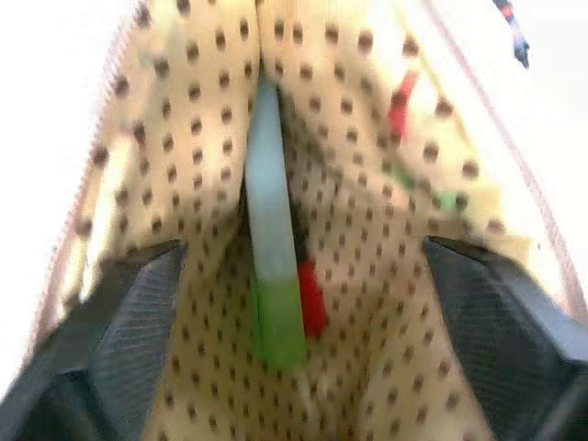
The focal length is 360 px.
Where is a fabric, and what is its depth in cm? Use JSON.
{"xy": [380, 179], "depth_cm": 11.9}
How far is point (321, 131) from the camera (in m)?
0.12
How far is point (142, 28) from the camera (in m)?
0.07
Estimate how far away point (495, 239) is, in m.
0.09
